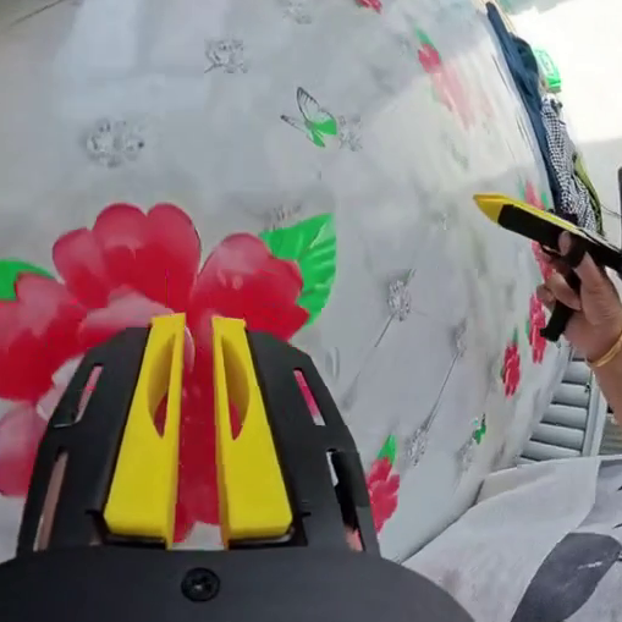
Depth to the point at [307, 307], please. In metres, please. 0.238 metres
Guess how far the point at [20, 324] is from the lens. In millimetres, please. 131 millimetres
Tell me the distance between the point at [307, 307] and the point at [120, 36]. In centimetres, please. 23.7 centimetres
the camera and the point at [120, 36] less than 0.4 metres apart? yes
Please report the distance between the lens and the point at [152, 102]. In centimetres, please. 18.5 centimetres
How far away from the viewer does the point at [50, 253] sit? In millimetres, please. 143 millimetres
